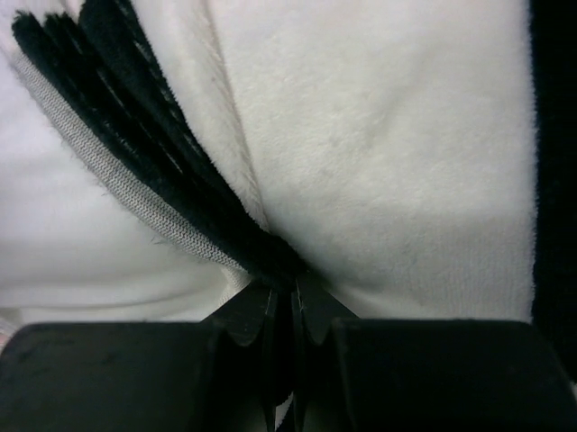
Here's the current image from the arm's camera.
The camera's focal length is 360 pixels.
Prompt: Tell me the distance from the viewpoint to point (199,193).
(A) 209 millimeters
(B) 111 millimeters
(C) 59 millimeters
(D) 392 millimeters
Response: (B)

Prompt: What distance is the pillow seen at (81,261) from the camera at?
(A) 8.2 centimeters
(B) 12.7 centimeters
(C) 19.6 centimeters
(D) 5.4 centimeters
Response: (B)

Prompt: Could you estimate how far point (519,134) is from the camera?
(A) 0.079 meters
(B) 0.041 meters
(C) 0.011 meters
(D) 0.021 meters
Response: (A)

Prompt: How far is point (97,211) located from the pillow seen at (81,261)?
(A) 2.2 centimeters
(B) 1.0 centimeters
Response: (A)

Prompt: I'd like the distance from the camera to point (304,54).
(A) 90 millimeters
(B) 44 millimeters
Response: (A)

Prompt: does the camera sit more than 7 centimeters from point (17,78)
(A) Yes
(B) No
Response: (A)

